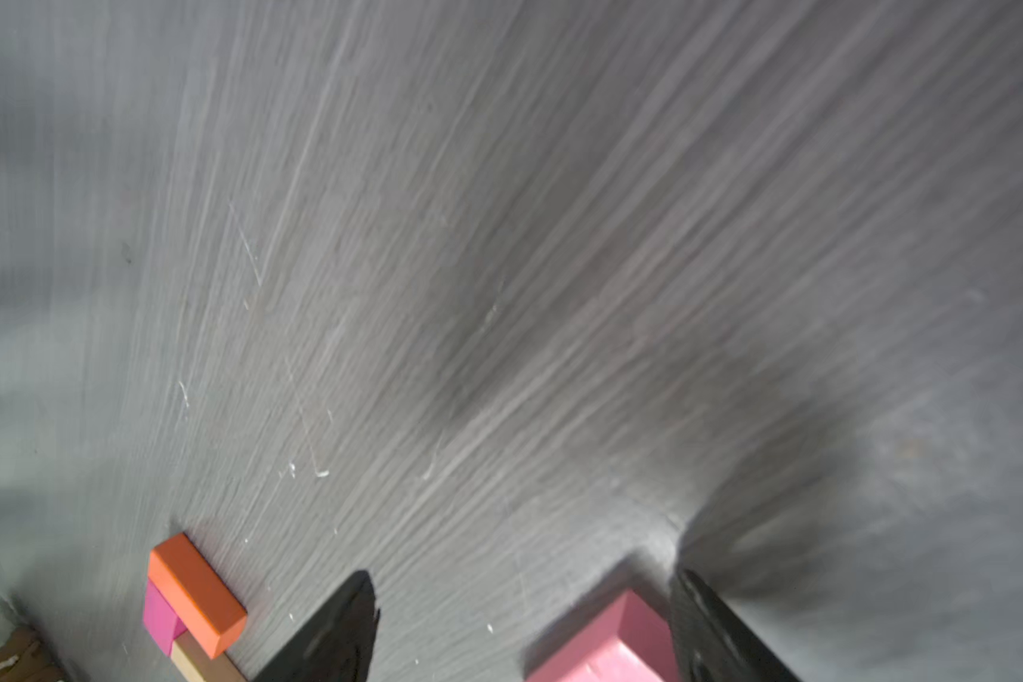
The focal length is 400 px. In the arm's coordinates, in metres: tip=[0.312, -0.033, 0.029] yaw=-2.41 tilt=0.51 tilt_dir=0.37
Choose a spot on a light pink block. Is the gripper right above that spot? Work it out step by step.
Light pink block: at (612, 674)
Going straight down, the gripper lands at: (564, 538)
Offset right in the picture ≈ 0.018 m
Offset up in the picture ≈ -0.022 m
Picture right, in the arm's axes = (cos(yaw), sin(yaw)) = (cos(-2.41), sin(-2.41)) = (-0.744, -0.668)
Picture up, in the arm's axes = (-sin(yaw), cos(yaw)) = (0.668, -0.744)
Move = offset right * picture right + offset up * picture up = 0.018 * (-0.744, -0.668) + (-0.022) * (0.668, -0.744) = (-0.028, 0.004) m
Goal = tip + move = (0.312, -0.033) + (-0.028, 0.004) = (0.284, -0.029) m
Distance to move = sqrt((-0.028)^2 + 0.004^2) = 0.028 m
Lined up (within 0.02 m)? 0.028 >= 0.02, so no
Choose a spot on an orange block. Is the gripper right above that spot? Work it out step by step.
Orange block: at (214, 617)
Going straight down, the gripper lands at: (564, 538)
Offset right in the picture ≈ -0.186 m
Offset up in the picture ≈ -0.104 m
Picture right, in the arm's axes = (cos(yaw), sin(yaw)) = (cos(-2.41), sin(-2.41)) = (-0.744, -0.668)
Picture up, in the arm's axes = (-sin(yaw), cos(yaw)) = (0.668, -0.744)
Move = offset right * picture right + offset up * picture up = -0.186 * (-0.744, -0.668) + (-0.104) * (0.668, -0.744) = (0.069, 0.202) m
Goal = tip + move = (0.312, -0.033) + (0.069, 0.202) = (0.381, 0.169) m
Distance to move = sqrt(0.069^2 + 0.202^2) = 0.213 m
Lined up (within 0.02 m)? 0.213 >= 0.02, so no
